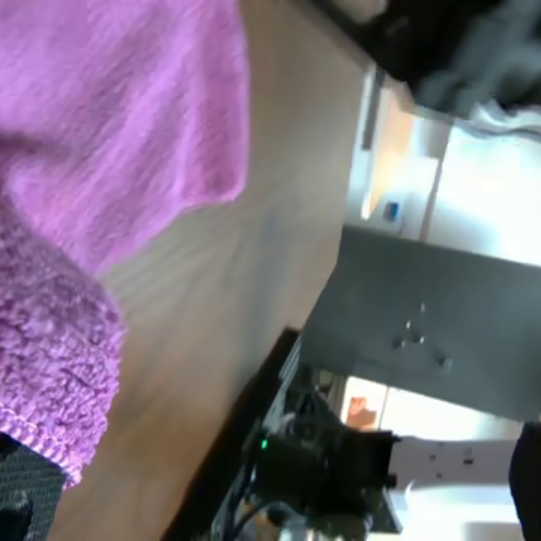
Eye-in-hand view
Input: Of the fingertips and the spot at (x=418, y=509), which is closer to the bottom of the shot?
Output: the spot at (x=418, y=509)
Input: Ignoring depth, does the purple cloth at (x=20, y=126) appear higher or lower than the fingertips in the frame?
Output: higher
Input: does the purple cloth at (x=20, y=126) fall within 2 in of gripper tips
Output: no
